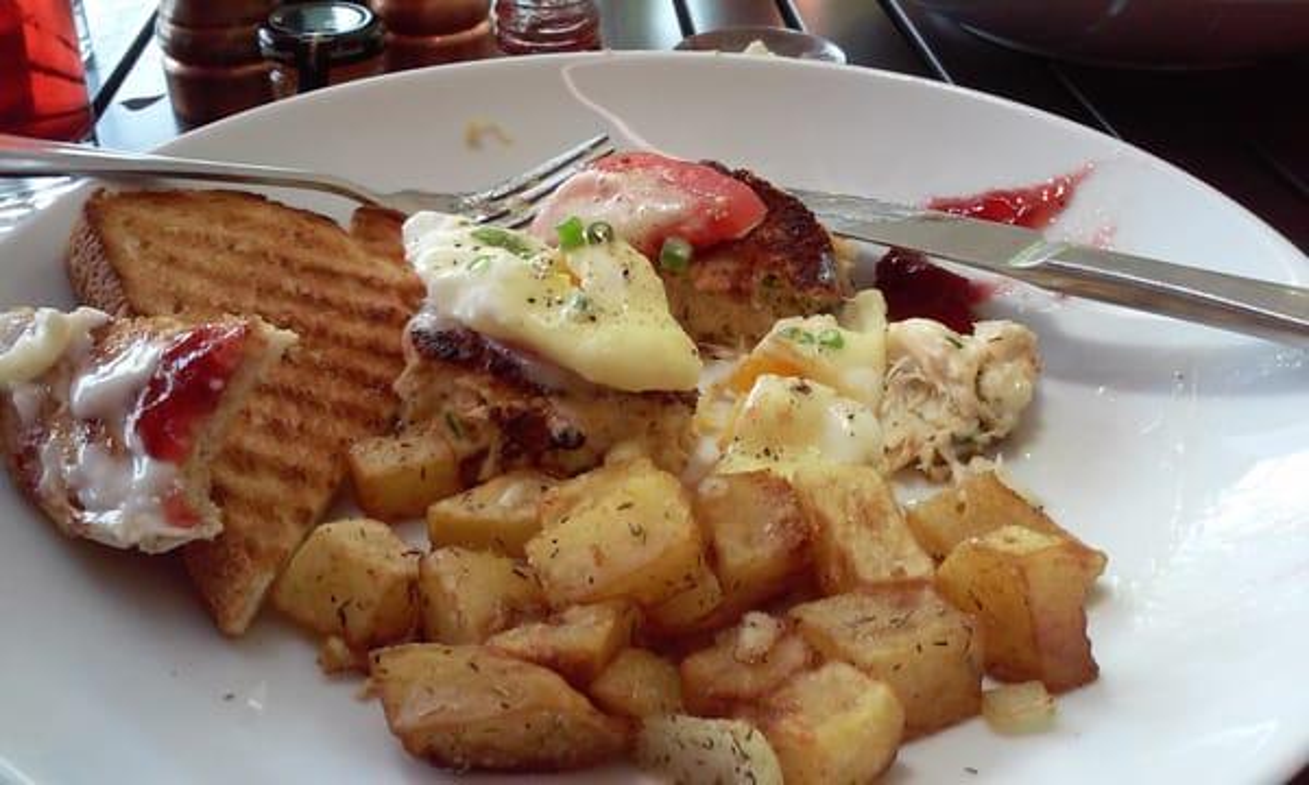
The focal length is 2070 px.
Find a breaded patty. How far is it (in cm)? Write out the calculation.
Location: (529, 406)
Opposite edges: (400, 378), (688, 445)
Size in the image = √((688 - 400)² + (445 - 378)²) = 296 px
True size ≈ 6.8 cm
Depth = focal length · true size / size in the image = 2070 · 6.8 / 296 = 47.6 cm
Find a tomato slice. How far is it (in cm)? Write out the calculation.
Location: (655, 201)
Opposite edges: (550, 199), (766, 208)
Size in the image = √((766 - 550)² + (208 - 199)²) = 216 px
True size ≈ 5.6 cm
Depth = focal length · true size / size in the image = 2070 · 5.6 / 216 = 53.7 cm
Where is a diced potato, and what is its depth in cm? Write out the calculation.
Location: (489, 711)
Opposite edges: (371, 681), (625, 746)
Size in the image = √((625 - 371)² + (746 - 681)²) = 262 px
True size ≈ 5.0 cm
Depth = focal length · true size / size in the image = 2070 · 5.0 / 262 = 39.5 cm
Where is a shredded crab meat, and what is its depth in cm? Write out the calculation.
Location: (954, 391)
Opposite edges: (886, 448), (1026, 328)
Size in the image = √((1026 - 886)² + (448 - 328)²) = 184 px
True size ≈ 4.4 cm
Depth = focal length · true size / size in the image = 2070 · 4.4 / 184 = 49.5 cm
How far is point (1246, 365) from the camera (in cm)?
48.2
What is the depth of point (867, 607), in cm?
41.8
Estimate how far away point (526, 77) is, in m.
0.590
